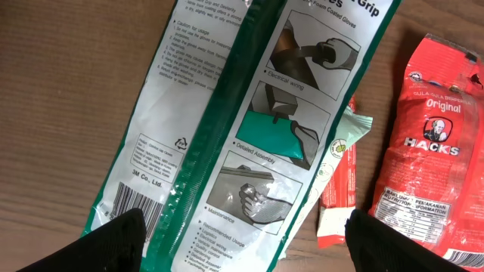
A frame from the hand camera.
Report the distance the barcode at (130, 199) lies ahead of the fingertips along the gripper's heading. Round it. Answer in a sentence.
Ignoring sideways offset, the barcode at (130, 199) is ahead of the fingertips along the approach axis by 2 in.
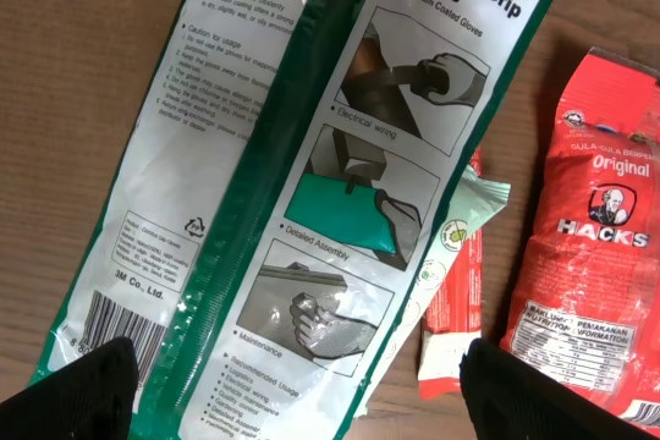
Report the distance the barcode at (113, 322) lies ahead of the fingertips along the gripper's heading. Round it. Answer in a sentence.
Ignoring sideways offset, the barcode at (113, 322) is ahead of the fingertips along the approach axis by 2 in.
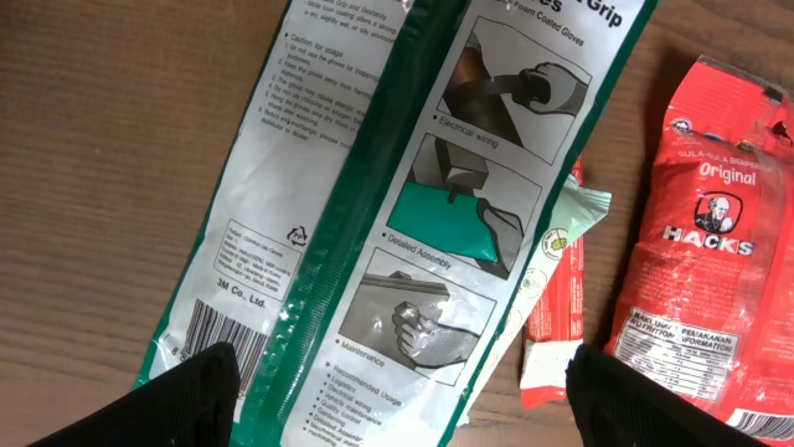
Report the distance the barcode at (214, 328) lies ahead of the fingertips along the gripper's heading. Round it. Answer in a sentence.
Ignoring sideways offset, the barcode at (214, 328) is ahead of the fingertips along the approach axis by 2 in.
